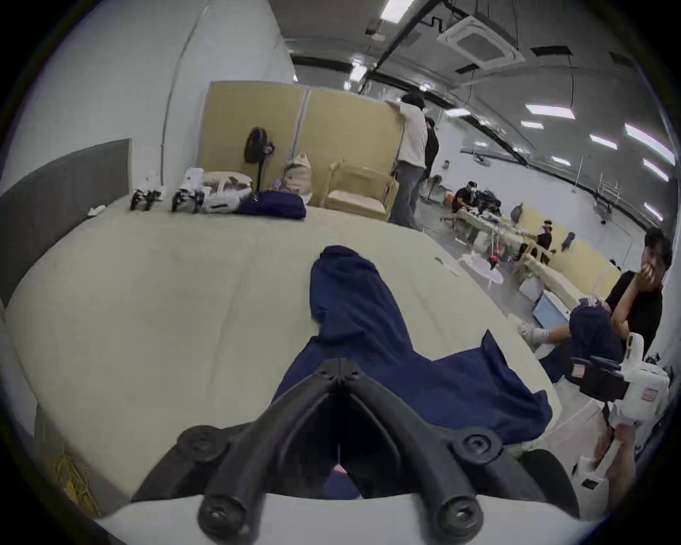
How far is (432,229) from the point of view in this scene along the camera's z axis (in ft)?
11.132

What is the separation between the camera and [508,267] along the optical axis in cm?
299.7

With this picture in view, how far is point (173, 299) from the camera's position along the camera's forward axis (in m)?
0.322

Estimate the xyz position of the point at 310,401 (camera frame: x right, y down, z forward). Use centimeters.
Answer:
(-1.3, 5.5, 7.6)

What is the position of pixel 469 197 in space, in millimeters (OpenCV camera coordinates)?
(3037, -1792, 3912)

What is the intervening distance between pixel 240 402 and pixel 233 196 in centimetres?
75.5

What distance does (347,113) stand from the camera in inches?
59.06

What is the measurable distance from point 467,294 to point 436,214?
5.048 meters

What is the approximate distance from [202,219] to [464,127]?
8.816 m

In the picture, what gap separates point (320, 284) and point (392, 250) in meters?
0.427

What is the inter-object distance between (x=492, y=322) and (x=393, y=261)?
0.411 m

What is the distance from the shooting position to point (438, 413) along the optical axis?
22.7cm

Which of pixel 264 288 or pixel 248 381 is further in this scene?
pixel 264 288

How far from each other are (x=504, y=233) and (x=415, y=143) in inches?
105.68

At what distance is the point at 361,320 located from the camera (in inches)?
14.67

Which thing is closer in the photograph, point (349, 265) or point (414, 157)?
point (349, 265)

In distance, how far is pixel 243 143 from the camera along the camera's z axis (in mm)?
1519

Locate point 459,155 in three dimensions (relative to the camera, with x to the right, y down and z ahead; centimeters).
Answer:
(455.0, -449.6, 595.9)

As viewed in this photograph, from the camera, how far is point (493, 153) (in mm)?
5465

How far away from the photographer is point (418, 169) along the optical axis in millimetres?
1680

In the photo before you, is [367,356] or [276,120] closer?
[367,356]

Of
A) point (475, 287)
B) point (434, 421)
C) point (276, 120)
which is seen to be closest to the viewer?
point (434, 421)

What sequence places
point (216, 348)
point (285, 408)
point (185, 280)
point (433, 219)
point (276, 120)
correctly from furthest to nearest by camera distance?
point (433, 219), point (276, 120), point (185, 280), point (216, 348), point (285, 408)
